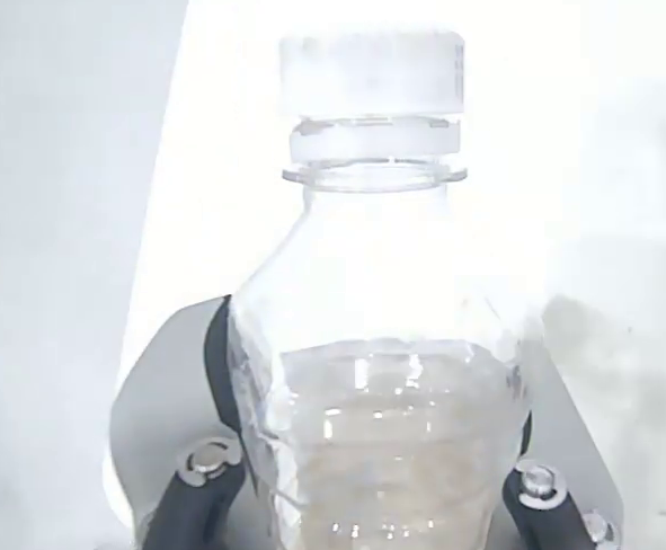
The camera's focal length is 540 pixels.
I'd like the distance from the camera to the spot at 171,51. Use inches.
47.3 in
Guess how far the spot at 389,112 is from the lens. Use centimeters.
9.0 cm
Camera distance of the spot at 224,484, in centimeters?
8.5 cm
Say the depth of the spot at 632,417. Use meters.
0.327 m
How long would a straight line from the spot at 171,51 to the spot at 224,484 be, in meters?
1.260 m
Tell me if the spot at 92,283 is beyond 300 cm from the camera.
No
